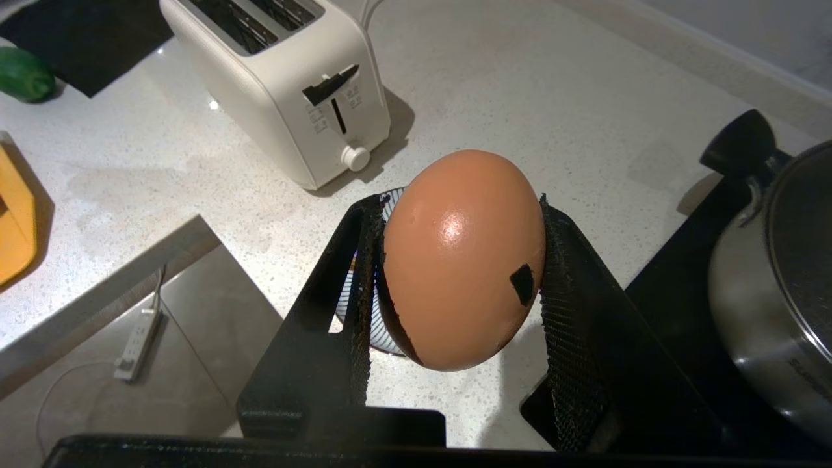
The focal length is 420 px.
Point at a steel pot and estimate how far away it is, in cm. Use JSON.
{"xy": [769, 277], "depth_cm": 29.8}
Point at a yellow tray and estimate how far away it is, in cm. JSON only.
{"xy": [18, 238], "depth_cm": 47.9}
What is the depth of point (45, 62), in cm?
57.5
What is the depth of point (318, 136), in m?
0.411
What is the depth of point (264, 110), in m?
0.364
